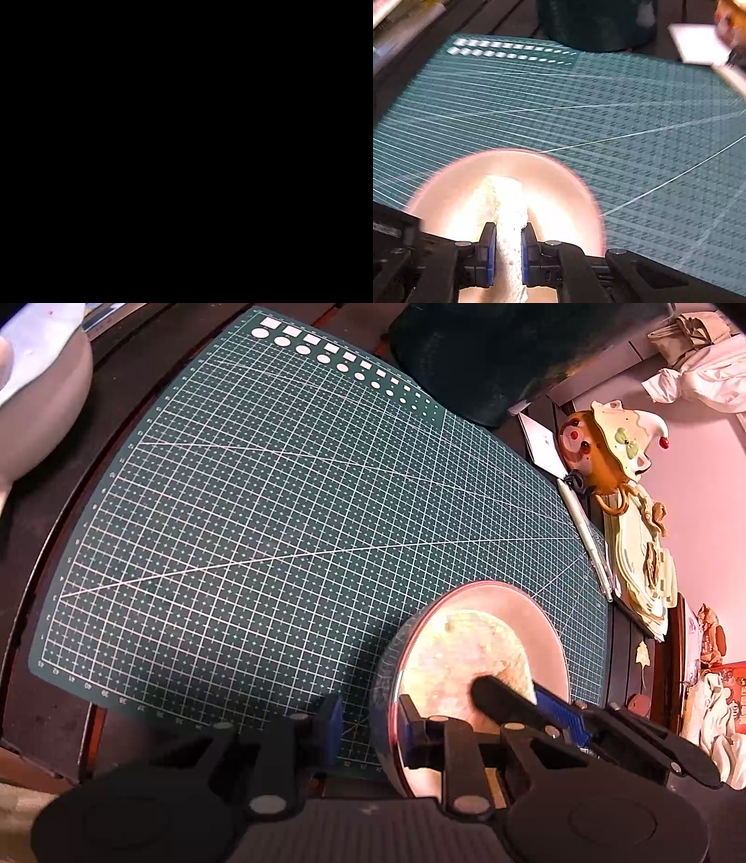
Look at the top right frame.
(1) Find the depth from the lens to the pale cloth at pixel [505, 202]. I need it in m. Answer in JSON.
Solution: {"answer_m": 0.136}
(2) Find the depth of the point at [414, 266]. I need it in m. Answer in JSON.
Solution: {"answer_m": 0.076}
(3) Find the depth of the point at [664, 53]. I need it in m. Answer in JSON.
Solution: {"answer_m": 0.314}
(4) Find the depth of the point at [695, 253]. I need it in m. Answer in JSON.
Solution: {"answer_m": 0.190}
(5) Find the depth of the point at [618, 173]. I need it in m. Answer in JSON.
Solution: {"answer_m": 0.234}
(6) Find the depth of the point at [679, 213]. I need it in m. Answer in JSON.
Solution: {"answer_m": 0.209}
